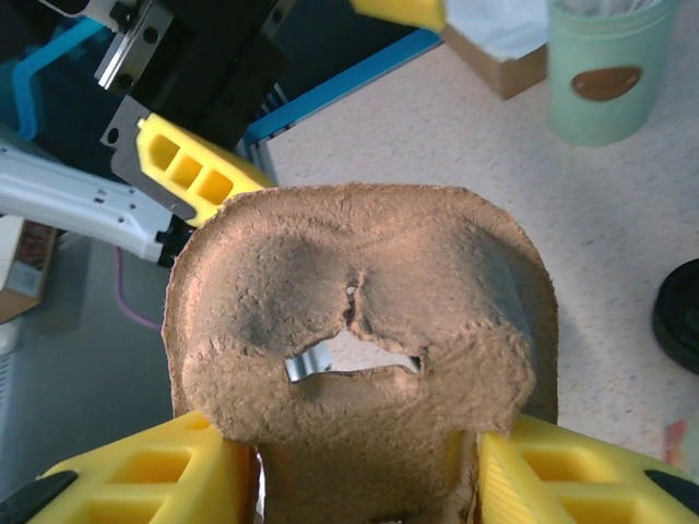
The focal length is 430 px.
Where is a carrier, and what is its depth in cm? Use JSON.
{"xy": [360, 326], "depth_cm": 7.5}
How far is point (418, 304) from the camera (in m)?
0.08
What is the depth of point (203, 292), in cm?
8.9
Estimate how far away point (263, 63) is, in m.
0.19
